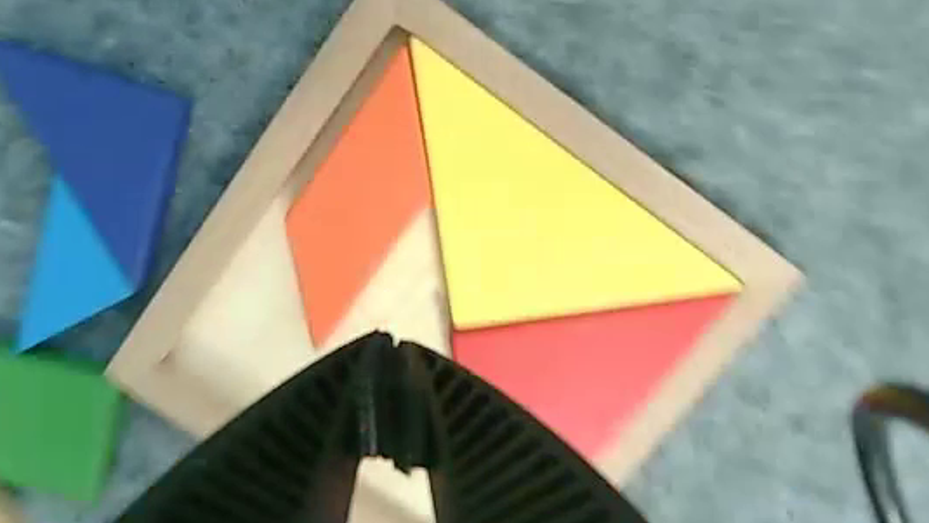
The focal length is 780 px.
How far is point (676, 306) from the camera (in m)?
0.185
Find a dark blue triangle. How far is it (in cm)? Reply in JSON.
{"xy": [98, 131], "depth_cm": 18.1}
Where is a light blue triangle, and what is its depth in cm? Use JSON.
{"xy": [70, 263], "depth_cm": 18.9}
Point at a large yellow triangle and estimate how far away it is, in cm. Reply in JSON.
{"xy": [539, 218], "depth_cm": 18.1}
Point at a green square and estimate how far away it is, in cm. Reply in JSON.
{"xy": [40, 423], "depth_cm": 19.8}
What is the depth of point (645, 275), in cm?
18.4
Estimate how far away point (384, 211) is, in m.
0.182
